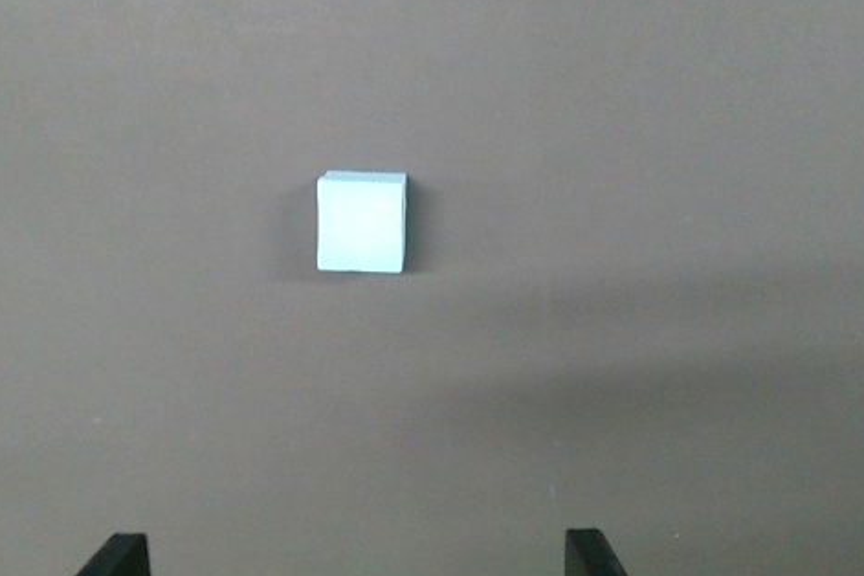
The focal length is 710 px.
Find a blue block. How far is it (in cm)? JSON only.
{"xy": [360, 204], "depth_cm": 48.2}
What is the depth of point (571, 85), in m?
0.513
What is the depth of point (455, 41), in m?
0.508
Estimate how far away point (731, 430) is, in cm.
58.2
